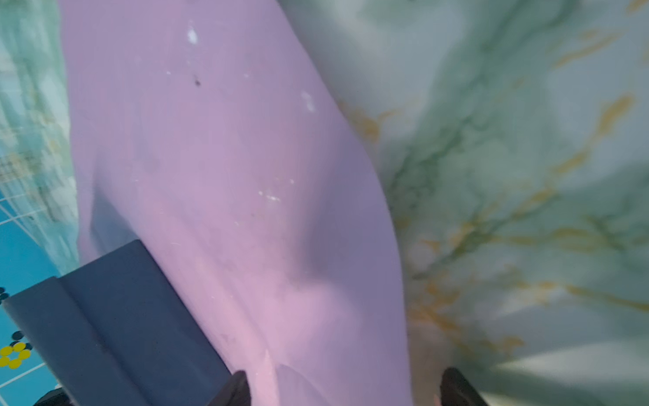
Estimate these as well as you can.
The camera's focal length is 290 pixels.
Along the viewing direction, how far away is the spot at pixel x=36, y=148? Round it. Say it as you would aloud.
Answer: thirty-one centimetres
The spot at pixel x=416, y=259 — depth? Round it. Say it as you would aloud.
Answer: eight centimetres
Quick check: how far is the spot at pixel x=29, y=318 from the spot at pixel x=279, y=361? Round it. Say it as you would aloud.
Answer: fifteen centimetres
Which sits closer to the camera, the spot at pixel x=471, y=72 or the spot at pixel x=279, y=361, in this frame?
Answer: the spot at pixel x=471, y=72
